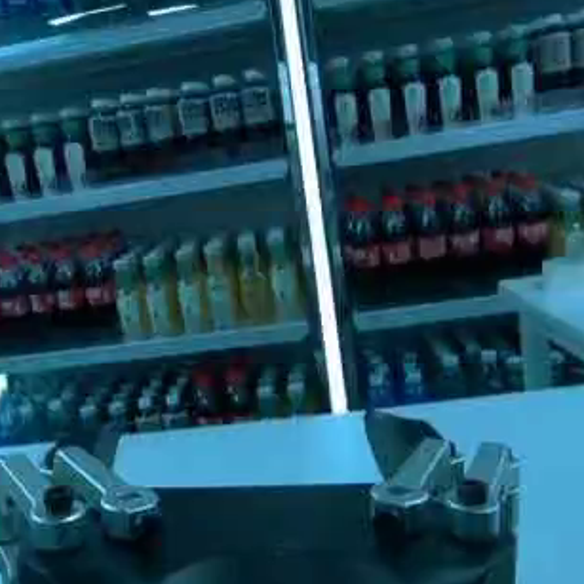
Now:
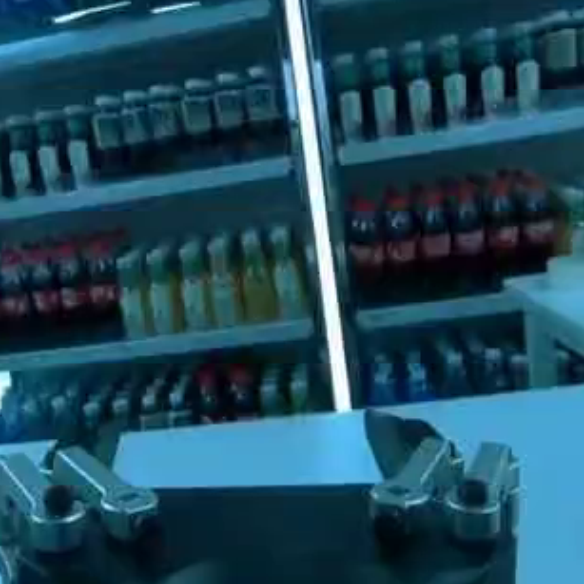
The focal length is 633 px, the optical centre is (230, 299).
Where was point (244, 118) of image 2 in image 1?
[240, 121]
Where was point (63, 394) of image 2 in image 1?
[60, 397]
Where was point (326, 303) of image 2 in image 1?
[322, 305]
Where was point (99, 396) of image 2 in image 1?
[96, 398]
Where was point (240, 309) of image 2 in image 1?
[237, 310]
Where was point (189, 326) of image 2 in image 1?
[186, 328]
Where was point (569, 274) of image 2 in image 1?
[564, 276]
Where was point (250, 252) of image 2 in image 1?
[246, 253]
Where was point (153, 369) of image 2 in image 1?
[149, 371]
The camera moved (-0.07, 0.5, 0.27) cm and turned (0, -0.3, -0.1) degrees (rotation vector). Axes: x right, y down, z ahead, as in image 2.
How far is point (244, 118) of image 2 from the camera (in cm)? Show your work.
Same point in image 1: (240, 121)
Lens distortion: small
Without the rotation = (240, 121) rotated by (0, 0.3, 0.1) degrees = (244, 121)
Parallax in y = 121 - 118 = 3 px, too small to triangulate
Estimated depth ~ 141.6 cm
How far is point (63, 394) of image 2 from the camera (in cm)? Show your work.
Same point in image 1: (60, 397)
Lens distortion: small
Without the rotation = (60, 397) rotated by (0, 0.3, 0.1) degrees = (63, 397)
Parallax in y = 397 - 394 = 3 px, too small to triangulate
Estimated depth ~ 161.2 cm
